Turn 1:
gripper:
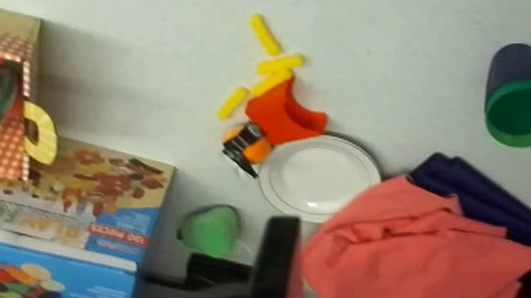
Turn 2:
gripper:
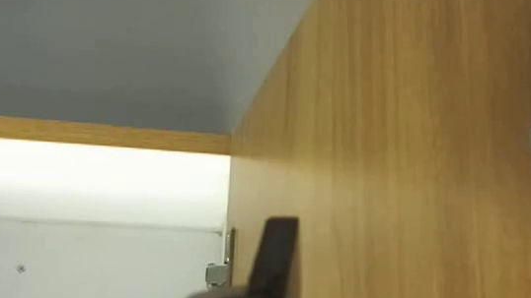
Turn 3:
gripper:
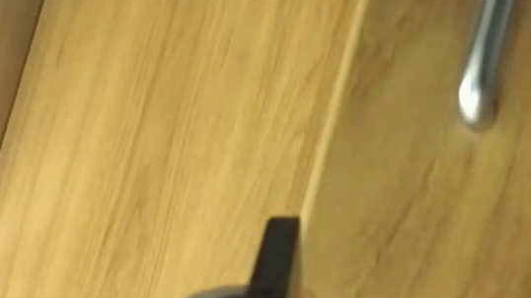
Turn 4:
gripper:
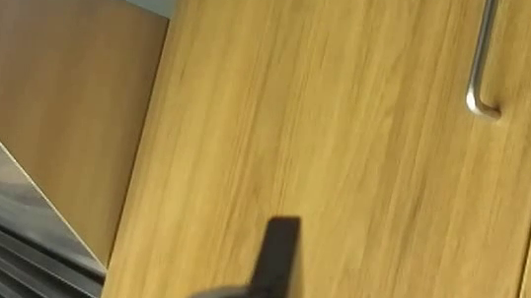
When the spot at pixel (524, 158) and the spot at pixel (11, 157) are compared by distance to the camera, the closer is the spot at pixel (524, 158).
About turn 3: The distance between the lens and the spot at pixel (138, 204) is 51.8cm.
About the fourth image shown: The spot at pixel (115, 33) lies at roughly 73.3cm from the camera.
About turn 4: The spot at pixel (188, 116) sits 69.6cm from the camera.
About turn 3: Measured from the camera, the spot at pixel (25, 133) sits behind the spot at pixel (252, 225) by 19.5cm.
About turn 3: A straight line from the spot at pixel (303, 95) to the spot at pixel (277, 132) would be 2.8cm long.
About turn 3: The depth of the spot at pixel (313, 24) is 44.1cm.
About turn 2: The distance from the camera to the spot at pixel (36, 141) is 57.6cm.
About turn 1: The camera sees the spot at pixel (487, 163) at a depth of 86.7cm.
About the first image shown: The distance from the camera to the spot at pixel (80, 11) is 80.4cm.
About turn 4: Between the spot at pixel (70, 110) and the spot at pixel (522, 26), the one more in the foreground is the spot at pixel (522, 26).
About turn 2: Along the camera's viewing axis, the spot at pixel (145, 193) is 71.1cm out.
